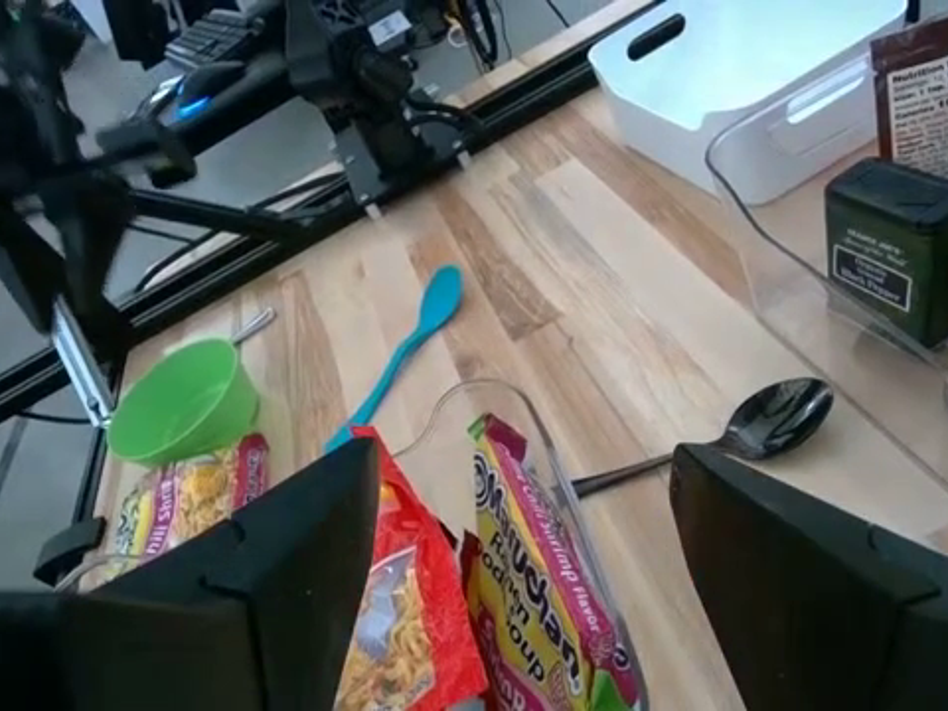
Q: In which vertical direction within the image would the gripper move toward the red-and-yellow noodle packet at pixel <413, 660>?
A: down
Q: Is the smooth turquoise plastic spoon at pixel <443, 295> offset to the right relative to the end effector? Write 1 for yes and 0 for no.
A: 0
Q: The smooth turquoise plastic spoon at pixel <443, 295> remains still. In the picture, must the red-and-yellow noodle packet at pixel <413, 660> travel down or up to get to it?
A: up
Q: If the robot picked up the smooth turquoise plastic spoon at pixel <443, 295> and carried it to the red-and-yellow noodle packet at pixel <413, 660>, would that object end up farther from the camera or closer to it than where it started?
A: closer
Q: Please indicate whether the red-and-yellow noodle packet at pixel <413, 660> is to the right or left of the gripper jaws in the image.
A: left
